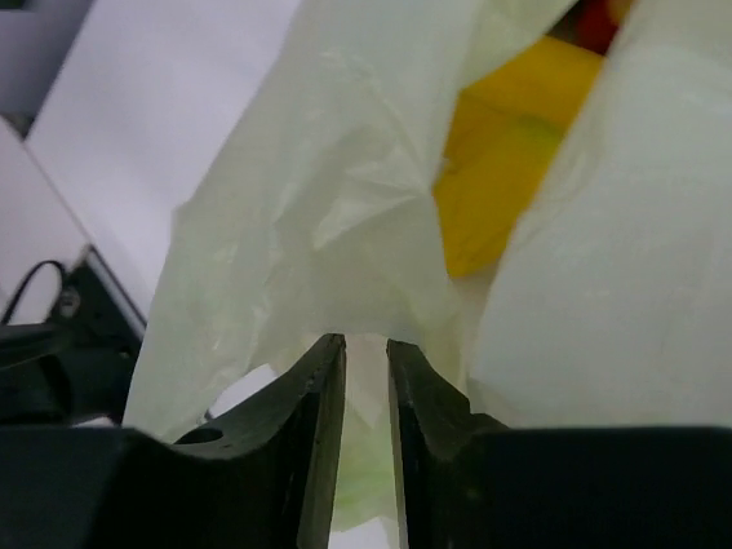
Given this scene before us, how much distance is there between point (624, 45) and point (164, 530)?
0.919 ft

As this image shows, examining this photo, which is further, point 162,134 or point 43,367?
point 162,134

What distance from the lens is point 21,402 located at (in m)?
0.326

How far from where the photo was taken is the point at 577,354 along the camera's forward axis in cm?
25.2

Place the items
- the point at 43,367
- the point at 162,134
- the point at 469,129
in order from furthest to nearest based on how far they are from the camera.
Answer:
the point at 162,134 → the point at 43,367 → the point at 469,129

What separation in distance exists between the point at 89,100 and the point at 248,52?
181 millimetres

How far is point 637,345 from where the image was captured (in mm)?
244

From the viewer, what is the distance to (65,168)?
0.469 metres

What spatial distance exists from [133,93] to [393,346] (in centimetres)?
39.4

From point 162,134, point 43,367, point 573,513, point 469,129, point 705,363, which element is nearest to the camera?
point 573,513

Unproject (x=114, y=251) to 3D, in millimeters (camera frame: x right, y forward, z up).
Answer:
(-214, 440, 20)

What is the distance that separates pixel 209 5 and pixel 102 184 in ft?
0.583

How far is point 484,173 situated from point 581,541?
0.267 meters

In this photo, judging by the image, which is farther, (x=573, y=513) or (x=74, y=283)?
(x=74, y=283)

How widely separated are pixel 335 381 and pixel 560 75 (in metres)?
0.222

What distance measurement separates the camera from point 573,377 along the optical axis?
253 mm

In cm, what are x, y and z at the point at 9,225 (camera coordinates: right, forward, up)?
(-34.5, 50.2, 4.8)

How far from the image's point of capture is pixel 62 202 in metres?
0.466

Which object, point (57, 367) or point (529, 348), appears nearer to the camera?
point (529, 348)

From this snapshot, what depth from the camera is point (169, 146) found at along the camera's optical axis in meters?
0.405

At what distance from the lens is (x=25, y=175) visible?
0.488 meters

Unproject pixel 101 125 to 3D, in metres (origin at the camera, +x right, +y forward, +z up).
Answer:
(-0.228, 0.444, 0.128)

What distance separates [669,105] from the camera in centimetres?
23.5
